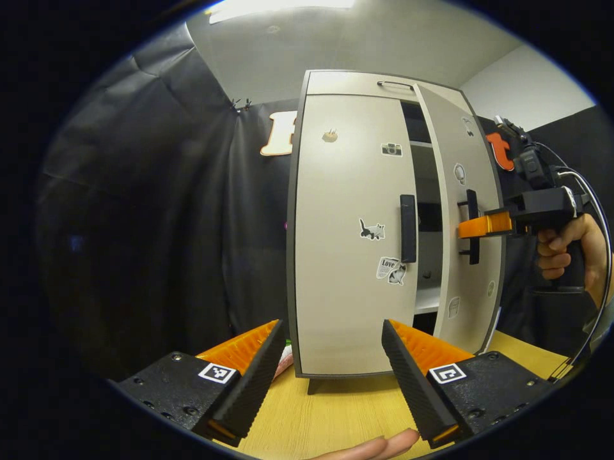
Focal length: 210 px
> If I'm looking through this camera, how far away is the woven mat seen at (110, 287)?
can't see any woven mat
> Has the surface at (376, 279) got more than 0.3m of space between it and the camera? Answer yes or no.
yes
